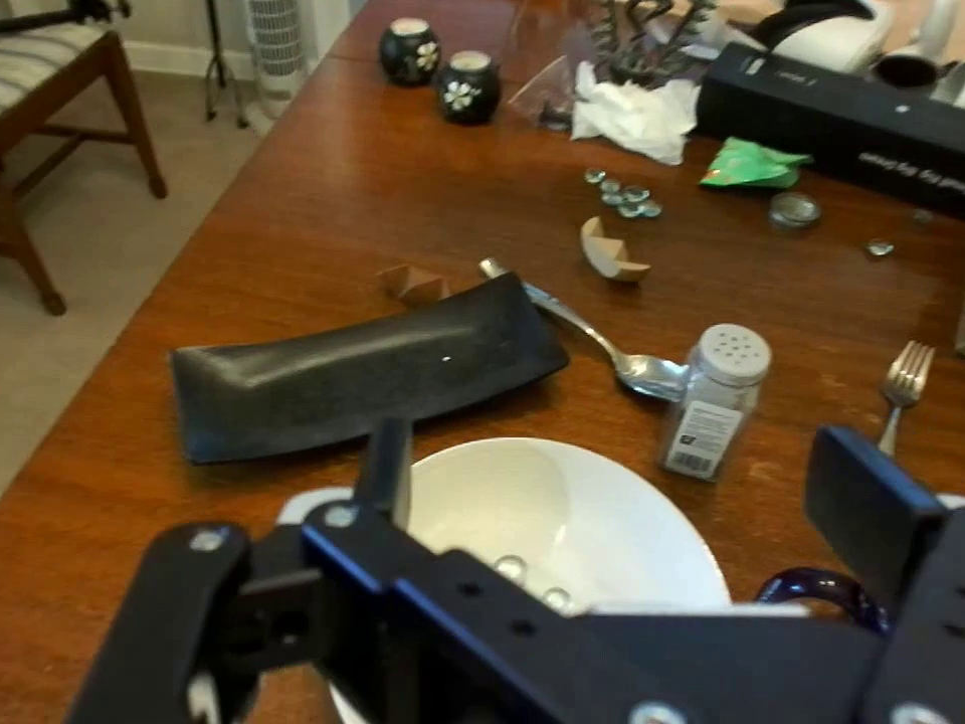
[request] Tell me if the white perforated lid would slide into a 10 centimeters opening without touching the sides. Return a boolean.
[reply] true
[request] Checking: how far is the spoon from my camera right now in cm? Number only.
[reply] 53.0
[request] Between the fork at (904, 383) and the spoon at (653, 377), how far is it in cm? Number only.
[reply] 19.1
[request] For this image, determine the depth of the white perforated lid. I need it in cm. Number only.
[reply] 42.5
